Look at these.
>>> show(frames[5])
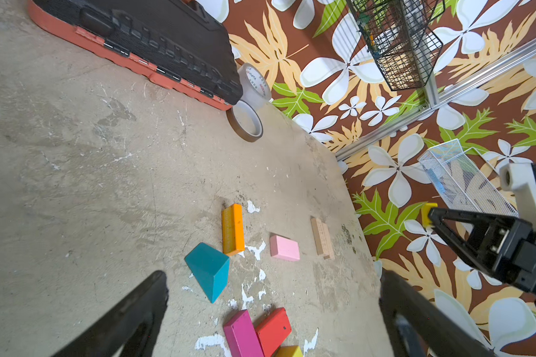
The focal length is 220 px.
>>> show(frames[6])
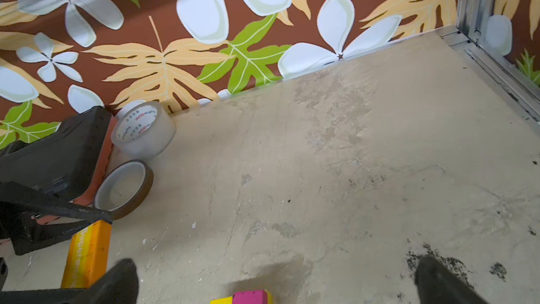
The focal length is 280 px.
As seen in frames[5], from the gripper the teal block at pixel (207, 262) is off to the left.
